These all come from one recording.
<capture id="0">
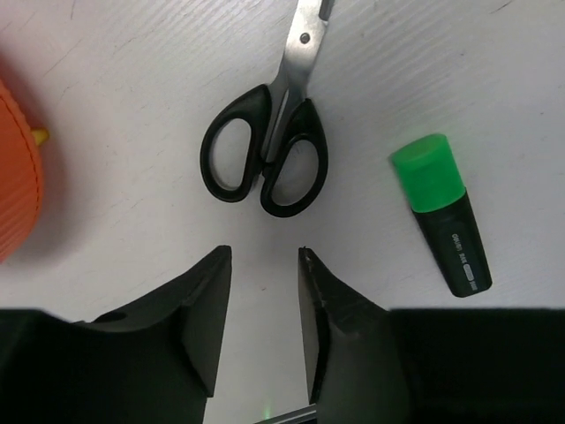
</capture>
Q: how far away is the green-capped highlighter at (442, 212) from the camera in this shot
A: About 17 centimetres
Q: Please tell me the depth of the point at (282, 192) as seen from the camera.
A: About 19 centimetres
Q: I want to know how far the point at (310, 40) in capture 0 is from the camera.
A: About 15 centimetres
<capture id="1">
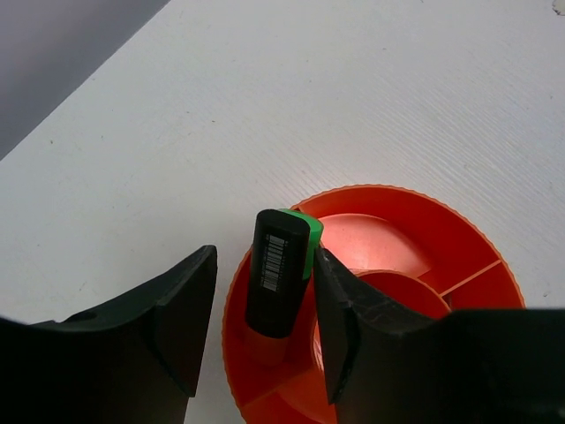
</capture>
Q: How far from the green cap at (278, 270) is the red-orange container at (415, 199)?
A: About 8 centimetres
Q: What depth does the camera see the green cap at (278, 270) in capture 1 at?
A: About 16 centimetres
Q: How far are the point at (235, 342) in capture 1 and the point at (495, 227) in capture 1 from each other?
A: About 21 centimetres
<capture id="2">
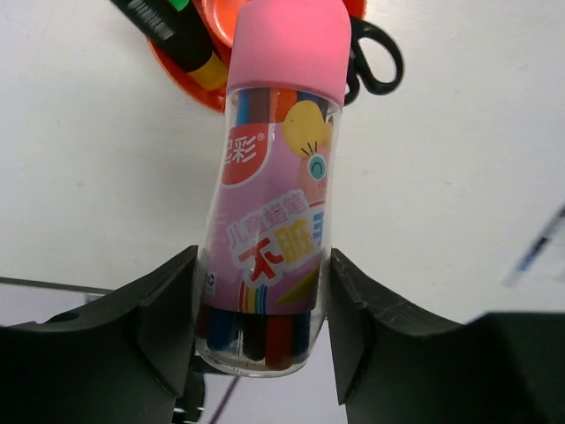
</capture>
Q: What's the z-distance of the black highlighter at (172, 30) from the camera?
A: About 22 centimetres
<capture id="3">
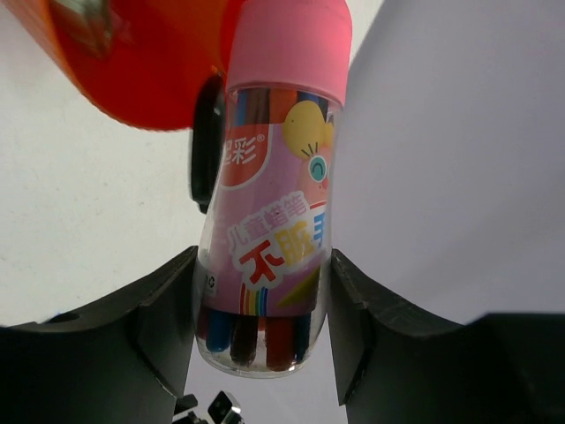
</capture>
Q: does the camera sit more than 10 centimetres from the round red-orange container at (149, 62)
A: Yes
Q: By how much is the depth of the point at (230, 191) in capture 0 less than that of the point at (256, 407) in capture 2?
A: 36 centimetres
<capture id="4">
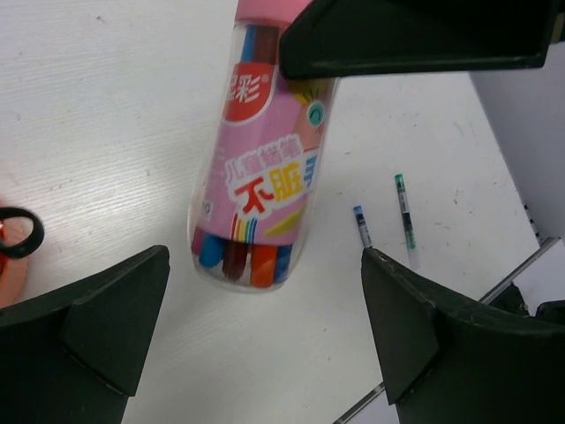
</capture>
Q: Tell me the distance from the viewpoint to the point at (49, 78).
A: About 35 centimetres
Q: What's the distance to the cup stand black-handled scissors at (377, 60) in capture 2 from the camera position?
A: About 33 centimetres
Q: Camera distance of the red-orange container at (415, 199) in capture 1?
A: About 18 centimetres
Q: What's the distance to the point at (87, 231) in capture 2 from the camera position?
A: About 39 centimetres
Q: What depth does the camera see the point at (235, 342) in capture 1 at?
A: About 18 centimetres
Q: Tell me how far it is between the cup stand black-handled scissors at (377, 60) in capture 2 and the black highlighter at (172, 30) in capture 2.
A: About 20 centimetres
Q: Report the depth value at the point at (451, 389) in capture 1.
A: About 4 centimetres
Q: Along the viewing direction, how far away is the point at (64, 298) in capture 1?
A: About 28 centimetres
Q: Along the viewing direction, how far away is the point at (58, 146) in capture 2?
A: About 34 centimetres
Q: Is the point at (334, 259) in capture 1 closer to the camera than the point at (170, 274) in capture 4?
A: Yes
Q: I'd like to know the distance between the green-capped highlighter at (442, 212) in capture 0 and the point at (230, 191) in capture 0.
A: About 11 centimetres
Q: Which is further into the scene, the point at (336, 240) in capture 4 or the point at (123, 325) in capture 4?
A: The point at (336, 240) in capture 4
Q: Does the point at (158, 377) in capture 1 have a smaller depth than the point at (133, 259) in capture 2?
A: Yes
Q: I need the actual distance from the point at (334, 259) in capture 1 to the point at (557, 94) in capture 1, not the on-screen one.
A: About 28 centimetres
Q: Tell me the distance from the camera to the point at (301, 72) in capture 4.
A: About 11 centimetres
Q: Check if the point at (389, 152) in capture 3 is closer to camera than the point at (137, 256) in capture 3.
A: No
